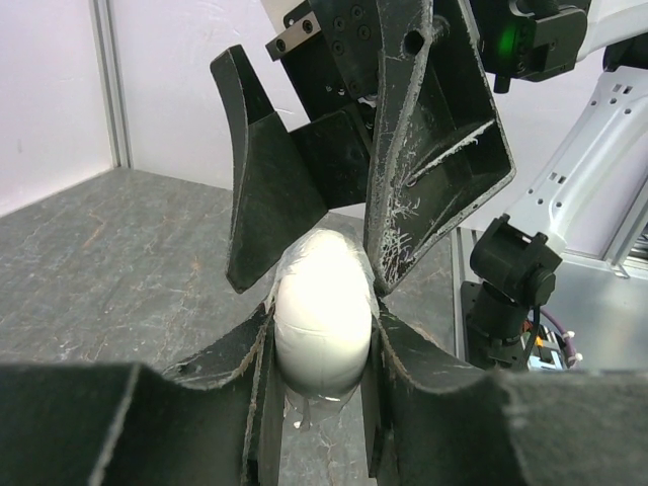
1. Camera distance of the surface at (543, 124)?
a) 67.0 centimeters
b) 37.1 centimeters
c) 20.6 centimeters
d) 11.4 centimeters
a) 67.0 centimeters
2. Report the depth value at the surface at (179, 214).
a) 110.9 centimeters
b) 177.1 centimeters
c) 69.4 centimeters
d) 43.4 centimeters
c) 69.4 centimeters
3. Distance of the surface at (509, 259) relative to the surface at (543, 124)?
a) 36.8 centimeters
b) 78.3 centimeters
a) 36.8 centimeters
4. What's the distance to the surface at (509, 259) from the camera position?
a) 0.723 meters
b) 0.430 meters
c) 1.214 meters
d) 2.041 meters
b) 0.430 meters
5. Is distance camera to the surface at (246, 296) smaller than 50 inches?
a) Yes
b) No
a) Yes
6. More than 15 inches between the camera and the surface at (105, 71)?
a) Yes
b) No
a) Yes
